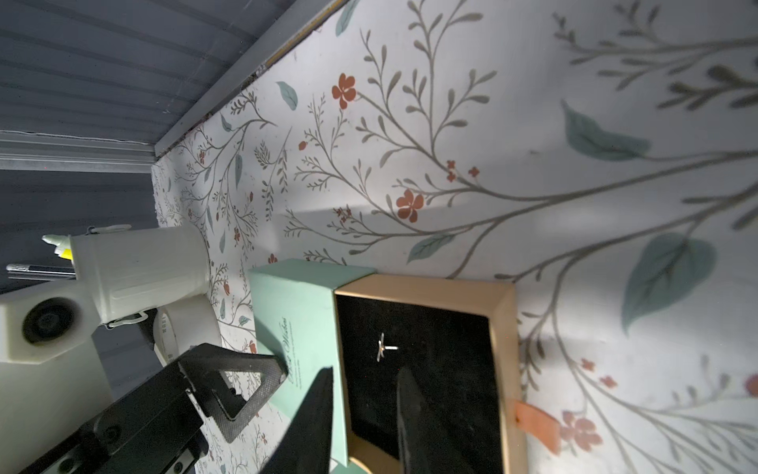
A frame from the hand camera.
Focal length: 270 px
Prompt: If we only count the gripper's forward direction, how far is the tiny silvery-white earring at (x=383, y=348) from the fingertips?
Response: ~2.8 cm

